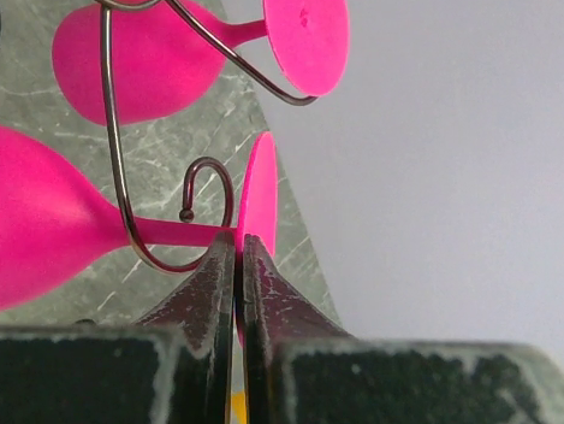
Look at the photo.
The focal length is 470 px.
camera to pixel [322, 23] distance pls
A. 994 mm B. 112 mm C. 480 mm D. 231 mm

D

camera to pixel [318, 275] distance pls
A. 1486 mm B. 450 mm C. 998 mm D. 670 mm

C

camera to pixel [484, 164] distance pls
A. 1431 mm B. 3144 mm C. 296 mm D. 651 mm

D

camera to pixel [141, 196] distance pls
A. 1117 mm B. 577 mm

B

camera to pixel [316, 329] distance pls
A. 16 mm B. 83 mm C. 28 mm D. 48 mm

B

